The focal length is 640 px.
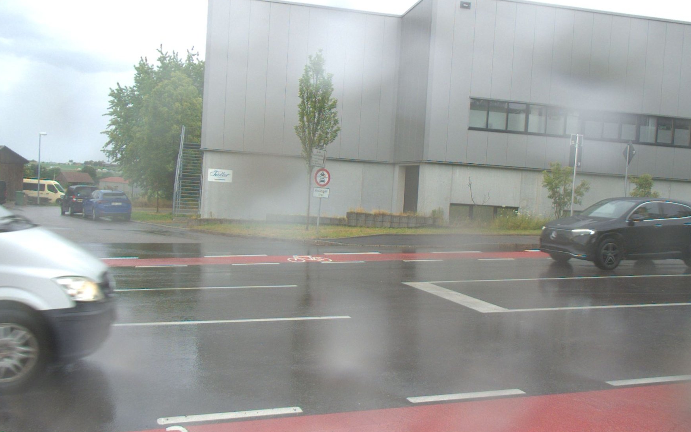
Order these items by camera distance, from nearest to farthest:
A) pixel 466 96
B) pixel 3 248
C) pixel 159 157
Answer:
pixel 3 248 → pixel 466 96 → pixel 159 157

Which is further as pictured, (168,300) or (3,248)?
(168,300)

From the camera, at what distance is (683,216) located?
15.4 metres

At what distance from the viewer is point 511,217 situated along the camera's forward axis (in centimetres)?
2559

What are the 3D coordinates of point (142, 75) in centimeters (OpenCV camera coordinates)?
(-2388, -1582, 7500)

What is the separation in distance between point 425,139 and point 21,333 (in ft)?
81.7

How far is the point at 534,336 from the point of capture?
24.7 ft

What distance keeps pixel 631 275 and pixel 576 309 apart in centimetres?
492

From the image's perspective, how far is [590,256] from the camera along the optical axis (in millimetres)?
16207

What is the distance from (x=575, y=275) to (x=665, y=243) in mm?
3137

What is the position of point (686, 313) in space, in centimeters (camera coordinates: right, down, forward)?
(505, 137, 941)

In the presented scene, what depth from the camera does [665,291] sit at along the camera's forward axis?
36.8 feet

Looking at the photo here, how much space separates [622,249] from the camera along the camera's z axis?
14.5 metres

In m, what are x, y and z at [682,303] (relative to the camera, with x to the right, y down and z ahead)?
(5.33, 1.32, 10.05)

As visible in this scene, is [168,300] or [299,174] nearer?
[168,300]

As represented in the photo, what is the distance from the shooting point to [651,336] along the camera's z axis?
25.5 feet

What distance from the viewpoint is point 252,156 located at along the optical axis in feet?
107

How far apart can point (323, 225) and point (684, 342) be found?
20975 mm

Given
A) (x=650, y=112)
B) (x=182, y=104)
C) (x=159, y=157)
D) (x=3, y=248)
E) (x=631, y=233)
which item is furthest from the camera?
(x=182, y=104)

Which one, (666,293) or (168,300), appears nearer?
(168,300)

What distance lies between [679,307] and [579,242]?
5.54 m

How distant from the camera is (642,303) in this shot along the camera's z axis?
32.8 ft

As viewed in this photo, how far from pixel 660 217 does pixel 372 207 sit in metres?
20.1
